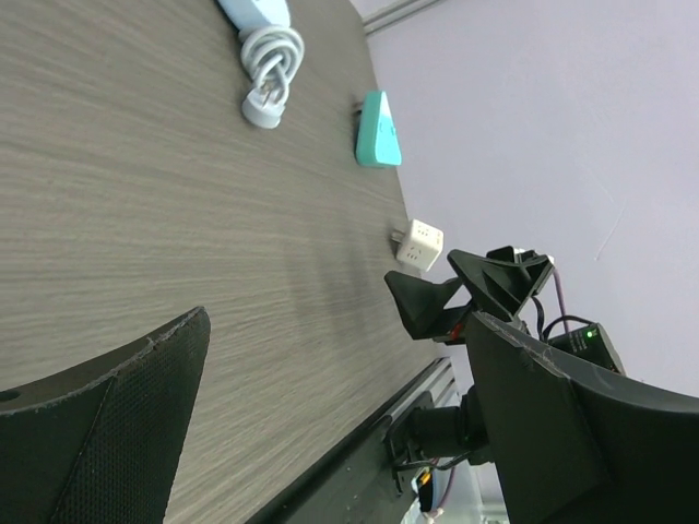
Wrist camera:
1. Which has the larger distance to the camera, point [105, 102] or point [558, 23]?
point [558, 23]
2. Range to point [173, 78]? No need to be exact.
0.31 m
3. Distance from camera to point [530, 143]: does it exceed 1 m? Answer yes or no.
no
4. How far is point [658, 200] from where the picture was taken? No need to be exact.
0.70 m
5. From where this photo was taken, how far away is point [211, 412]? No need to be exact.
0.27 m
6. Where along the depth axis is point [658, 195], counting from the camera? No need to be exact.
0.70 m
